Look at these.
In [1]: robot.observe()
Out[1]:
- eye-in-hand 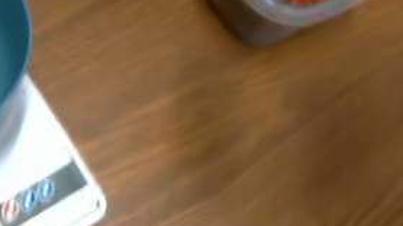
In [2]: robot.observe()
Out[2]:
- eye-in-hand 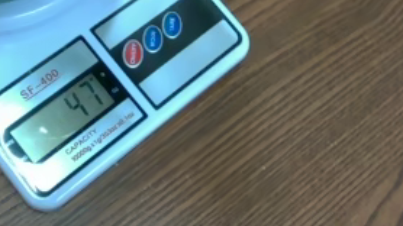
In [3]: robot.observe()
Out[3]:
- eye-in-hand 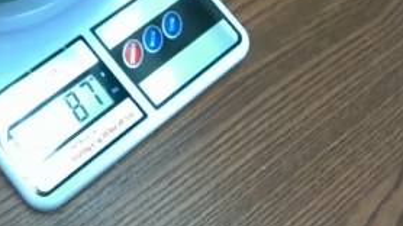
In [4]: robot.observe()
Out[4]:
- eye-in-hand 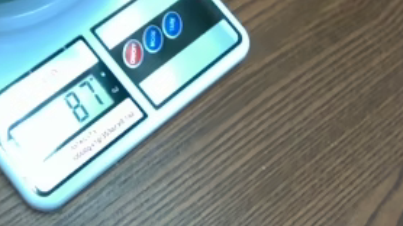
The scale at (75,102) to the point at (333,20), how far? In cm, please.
roughly 17.1 cm
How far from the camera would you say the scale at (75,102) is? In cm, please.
It's 23.1 cm away.
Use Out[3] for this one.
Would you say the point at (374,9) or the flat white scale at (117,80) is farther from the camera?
It's the point at (374,9).
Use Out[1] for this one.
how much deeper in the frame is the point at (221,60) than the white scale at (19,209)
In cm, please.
The point at (221,60) is 13.4 cm farther back.
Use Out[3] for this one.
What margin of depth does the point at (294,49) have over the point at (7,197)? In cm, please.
Looks like 7.2 cm.
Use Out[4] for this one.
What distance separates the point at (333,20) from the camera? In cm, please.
31.0 cm or so.
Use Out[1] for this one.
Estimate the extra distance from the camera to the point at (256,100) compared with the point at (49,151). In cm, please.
Estimated 10.5 cm.
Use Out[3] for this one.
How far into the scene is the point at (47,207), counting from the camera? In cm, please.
It's roughly 21.4 cm from the lens.
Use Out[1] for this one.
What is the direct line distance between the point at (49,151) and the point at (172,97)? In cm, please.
Somewhere around 12.3 cm.
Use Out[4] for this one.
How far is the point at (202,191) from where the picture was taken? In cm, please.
I'd say 25.1 cm.
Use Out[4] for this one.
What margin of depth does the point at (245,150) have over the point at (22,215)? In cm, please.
The point at (245,150) is 4.3 cm farther back.
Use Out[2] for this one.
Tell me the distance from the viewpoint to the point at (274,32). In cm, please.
Somewhere near 29.7 cm.
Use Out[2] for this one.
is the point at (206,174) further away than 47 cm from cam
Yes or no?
No.
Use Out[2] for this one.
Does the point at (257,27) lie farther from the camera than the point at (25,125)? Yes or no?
Yes.
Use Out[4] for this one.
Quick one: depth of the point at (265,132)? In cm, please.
About 27.2 cm from the camera.
